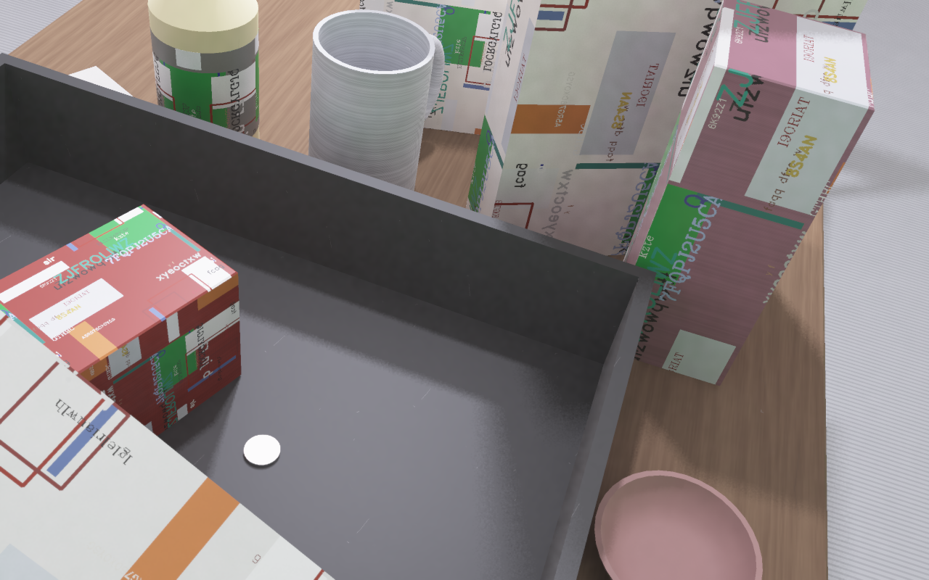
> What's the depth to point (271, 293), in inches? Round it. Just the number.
21
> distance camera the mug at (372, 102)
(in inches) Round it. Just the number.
21
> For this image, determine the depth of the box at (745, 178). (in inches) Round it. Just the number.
17
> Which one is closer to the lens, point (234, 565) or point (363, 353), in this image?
point (234, 565)
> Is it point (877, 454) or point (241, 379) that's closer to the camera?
point (241, 379)
